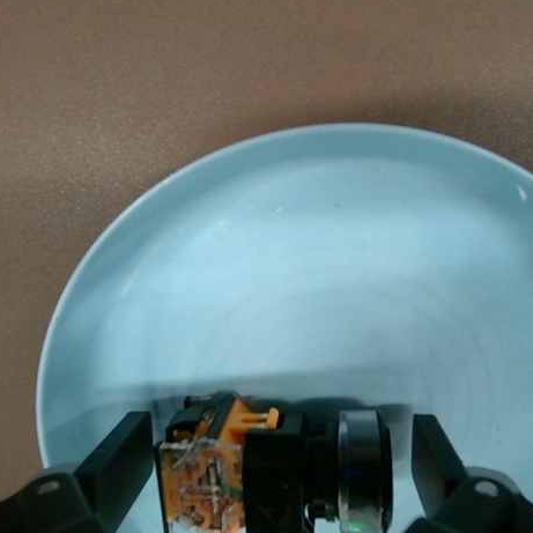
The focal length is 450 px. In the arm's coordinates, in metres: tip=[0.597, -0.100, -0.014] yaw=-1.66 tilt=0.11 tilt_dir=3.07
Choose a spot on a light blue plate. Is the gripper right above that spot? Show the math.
Light blue plate: at (390, 267)
Where the gripper would land: (281, 439)
Error right in the picture ≈ 0.036 m
Error up in the picture ≈ 0.066 m
Picture right, in the arm's axes = (cos(yaw), sin(yaw)) = (cos(-1.66), sin(-1.66)) = (-0.089, -0.996)
Picture up, in the arm's axes = (-sin(yaw), cos(yaw)) = (0.996, -0.089)
Move = error right × picture right + error up × picture up = 0.036 × (-0.089, -0.996) + 0.066 × (0.996, -0.089) = (0.063, -0.042) m
Target = tip + move = (0.597, -0.100) + (0.063, -0.042) = (0.660, -0.142) m
Distance to move = √(0.063² + (-0.042)²) = 0.076 m
Lined up (within 0.02 m)? 0.076 ≥ 0.02, so no
